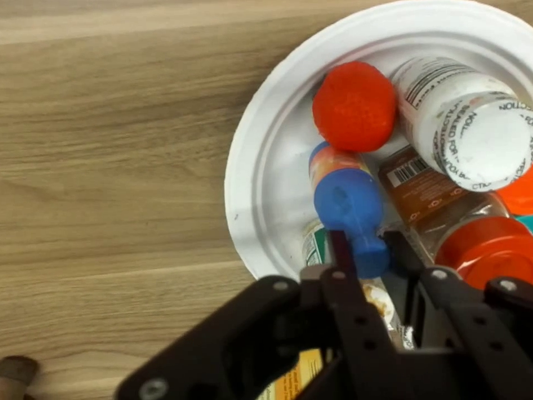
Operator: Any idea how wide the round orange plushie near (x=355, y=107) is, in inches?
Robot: Around 1.7 in
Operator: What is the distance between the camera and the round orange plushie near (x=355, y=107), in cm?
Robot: Around 19.6 cm
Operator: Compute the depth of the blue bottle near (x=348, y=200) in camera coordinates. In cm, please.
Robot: Around 18.1 cm
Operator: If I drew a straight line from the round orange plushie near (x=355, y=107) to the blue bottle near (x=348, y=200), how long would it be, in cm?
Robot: Around 4.8 cm
